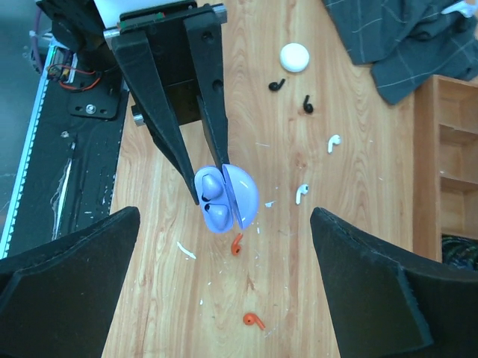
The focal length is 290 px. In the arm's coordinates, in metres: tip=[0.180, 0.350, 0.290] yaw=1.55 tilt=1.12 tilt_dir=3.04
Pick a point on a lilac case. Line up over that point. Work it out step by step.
Lilac case: pixel (229, 195)
Spot straight below the gripper: (214, 224)
Gap right in the picture ~ 0.009 m
Gap up in the picture ~ 0.019 m
Picture right, in the arm's axes = (cos(yaw), sin(yaw)) = (cos(1.55), sin(1.55)) = (0.021, 1.000)
Picture up, in the arm's axes = (-sin(yaw), cos(yaw)) = (-1.000, 0.021)
Move = gap right * picture right + gap up * picture up = 0.009 * (0.021, 1.000) + 0.019 * (-1.000, 0.021) = (-0.019, 0.009) m
Target = tip + move = (0.180, 0.350) + (-0.019, 0.009) = (0.161, 0.359) m
Distance to move = sqrt((-0.019)**2 + 0.009**2) = 0.021 m
Lined up before the move (within 0.02 m)? 0.021 >= 0.02, so no
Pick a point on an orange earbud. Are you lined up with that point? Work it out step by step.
Orange earbud: pixel (251, 318)
Spot straight below the gripper: (214, 224)
Gap right in the picture ~ 0.068 m
Gap up in the picture ~ -0.108 m
Picture right, in the arm's axes = (cos(yaw), sin(yaw)) = (cos(1.55), sin(1.55)) = (0.021, 1.000)
Picture up, in the arm's axes = (-sin(yaw), cos(yaw)) = (-1.000, 0.021)
Move = gap right * picture right + gap up * picture up = 0.068 * (0.021, 1.000) + (-0.108) * (-1.000, 0.021) = (0.109, 0.066) m
Target = tip + move = (0.180, 0.350) + (0.109, 0.066) = (0.289, 0.416) m
Distance to move = sqrt(0.109**2 + 0.066**2) = 0.127 m
Lined up (within 0.02 m)? 0.127 >= 0.02, so no
